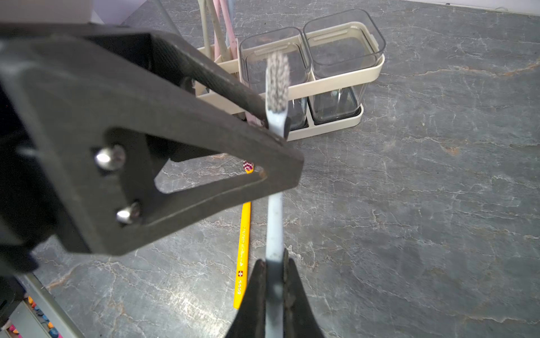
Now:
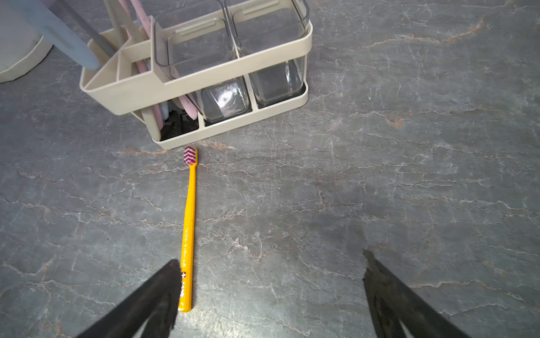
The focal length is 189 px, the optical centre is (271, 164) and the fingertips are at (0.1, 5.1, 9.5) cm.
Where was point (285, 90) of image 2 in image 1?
[341, 110]
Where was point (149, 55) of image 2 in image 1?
[235, 72]
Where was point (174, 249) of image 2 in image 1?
[230, 248]
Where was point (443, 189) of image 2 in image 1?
[504, 221]
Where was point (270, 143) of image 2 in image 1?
[323, 158]
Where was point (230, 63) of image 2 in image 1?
[305, 84]
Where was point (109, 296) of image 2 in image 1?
[168, 284]
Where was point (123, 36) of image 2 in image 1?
[212, 54]
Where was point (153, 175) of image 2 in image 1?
[211, 177]
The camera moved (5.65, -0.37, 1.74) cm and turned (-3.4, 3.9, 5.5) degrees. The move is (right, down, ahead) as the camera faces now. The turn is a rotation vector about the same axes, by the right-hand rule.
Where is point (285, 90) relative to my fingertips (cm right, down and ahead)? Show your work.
In image 1: (341, 110)
Lens distortion: small
With the camera's turn undone = (341, 110) rotated by (3.4, -3.9, -5.5) degrees = (322, 93)
Shift in x = 322 - 285 = 37 px
Pixels from centre = 322 - 271 = 51 px
Depth = (focal length × move right - pixels from centre × move ahead) / shift = (189 × 5.65 - 51 × 1.74) / 37 = (1067.85 - 88.74) / 37 = 979.11 / 37 = 26.5 cm
Right of the camera ≈ 2.0 cm
Down from the camera ≈ -9.6 cm
Offset = (right, down, depth) - fingertips = (2.0, -9.6, 26.5) - (0.1, 5.1, 9.5) = (1.9, -14.7, 17.0) cm
Would closing now pinch that exact spot? no
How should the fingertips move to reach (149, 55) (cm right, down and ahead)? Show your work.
In image 1: (235, 72)
Lens distortion: small
With the camera's turn undone = (235, 72) rotated by (3.4, -3.9, -5.5) degrees = (210, 61)
Shift in x = 210 - 149 = 61 px
Pixels from centre = 210 - 271 = -61 px
Depth = (focal length × move right - pixels from centre × move ahead) / shift = (189 × 5.65 - (-61) × 1.74) / 61 = (1067.85 - (-106.14)) / 61 = 1173.99 / 61 = 19.2 cm
Right of the camera ≈ -12.4 cm
Down from the camera ≈ -10.3 cm
Offset = (right, down, depth) - fingertips = (-12.4, -10.3, 19.2) - (0.1, 5.1, 9.5) = (-12.5, -15.4, 9.7) cm
Would closing now pinch that exact spot? no
